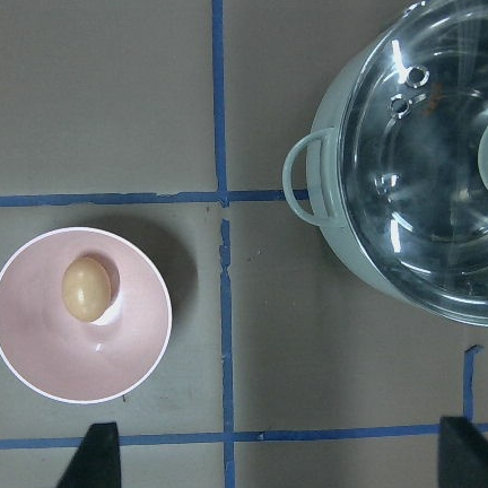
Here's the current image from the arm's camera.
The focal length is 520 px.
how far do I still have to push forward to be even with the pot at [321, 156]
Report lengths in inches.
Roughly 9.0 in.
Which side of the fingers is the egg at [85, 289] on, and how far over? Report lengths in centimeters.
14.6 cm left.
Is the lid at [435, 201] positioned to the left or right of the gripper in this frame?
Right.
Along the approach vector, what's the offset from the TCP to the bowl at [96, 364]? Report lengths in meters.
Roughly 0.305 m.
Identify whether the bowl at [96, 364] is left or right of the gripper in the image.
Left.
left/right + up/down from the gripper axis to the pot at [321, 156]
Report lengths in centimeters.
4.8 cm right and 9.7 cm up.
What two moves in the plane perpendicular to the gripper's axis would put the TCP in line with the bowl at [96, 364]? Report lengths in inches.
5.5 in left and 3.3 in down.
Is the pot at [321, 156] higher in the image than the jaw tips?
Yes.
